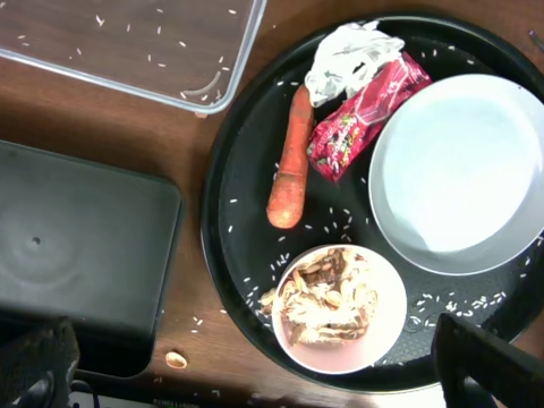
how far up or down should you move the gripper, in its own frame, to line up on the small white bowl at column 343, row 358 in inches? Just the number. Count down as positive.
8.1
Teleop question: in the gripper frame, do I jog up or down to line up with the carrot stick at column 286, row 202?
down
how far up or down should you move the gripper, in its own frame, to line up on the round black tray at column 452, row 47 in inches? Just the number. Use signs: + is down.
-2.2
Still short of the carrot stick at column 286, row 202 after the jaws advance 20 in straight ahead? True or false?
false
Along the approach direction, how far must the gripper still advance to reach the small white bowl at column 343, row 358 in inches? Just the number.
6.8
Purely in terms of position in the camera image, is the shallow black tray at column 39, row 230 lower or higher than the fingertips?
higher
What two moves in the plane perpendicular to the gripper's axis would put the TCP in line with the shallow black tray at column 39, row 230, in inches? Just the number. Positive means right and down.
-8.2, 4.0
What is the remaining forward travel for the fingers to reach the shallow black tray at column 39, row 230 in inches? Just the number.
9.0
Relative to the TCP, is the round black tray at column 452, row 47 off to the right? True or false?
true
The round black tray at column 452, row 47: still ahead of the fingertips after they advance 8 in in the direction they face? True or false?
true
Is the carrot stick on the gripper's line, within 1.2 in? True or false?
false
